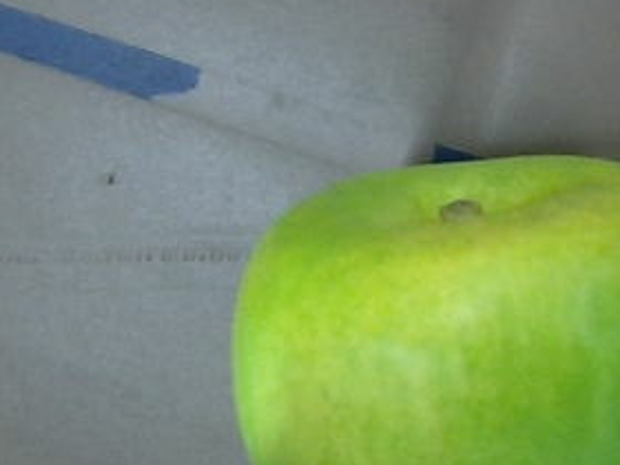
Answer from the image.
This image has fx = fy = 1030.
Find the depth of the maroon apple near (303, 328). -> This image doesn't seem to have a maroon apple in it.
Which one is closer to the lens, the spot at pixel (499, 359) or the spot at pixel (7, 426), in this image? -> The spot at pixel (499, 359) is nearer the lens.
